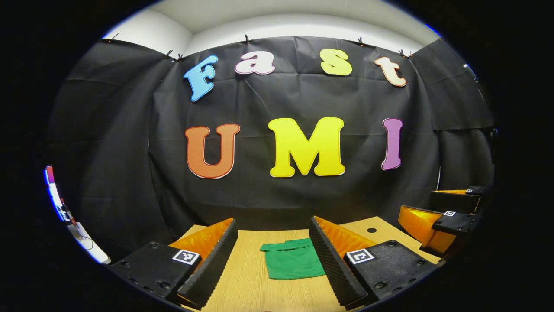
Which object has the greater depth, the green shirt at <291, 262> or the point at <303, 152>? point at <303, 152>
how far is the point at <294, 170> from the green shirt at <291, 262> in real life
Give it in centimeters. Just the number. 41.5
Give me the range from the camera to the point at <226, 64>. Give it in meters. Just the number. 0.497
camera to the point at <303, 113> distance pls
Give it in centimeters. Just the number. 54.6
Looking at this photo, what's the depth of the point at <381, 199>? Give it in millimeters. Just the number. 571
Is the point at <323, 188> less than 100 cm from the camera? Yes
